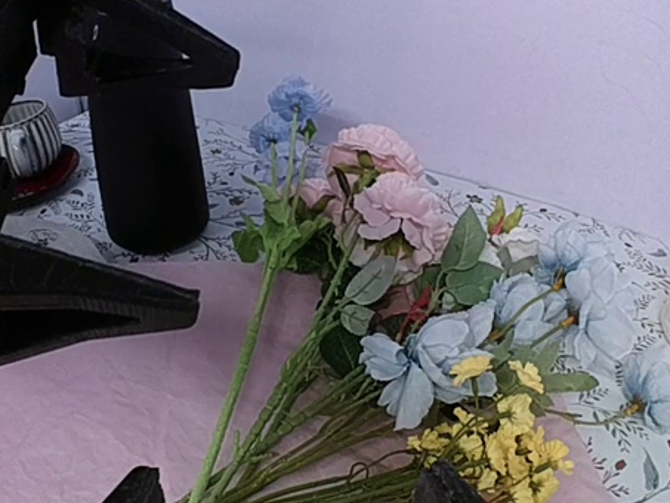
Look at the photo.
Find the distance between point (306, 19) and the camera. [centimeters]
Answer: About 55.0 centimeters.
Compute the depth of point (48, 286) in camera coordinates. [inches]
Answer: Roughly 3.9 inches from the viewpoint.
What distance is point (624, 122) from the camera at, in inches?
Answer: I'd estimate 17.7 inches.
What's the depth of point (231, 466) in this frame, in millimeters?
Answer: Close to 237 millimeters.
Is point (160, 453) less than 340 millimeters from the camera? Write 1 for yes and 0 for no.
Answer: 1
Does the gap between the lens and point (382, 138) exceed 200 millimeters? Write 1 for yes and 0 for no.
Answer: 1
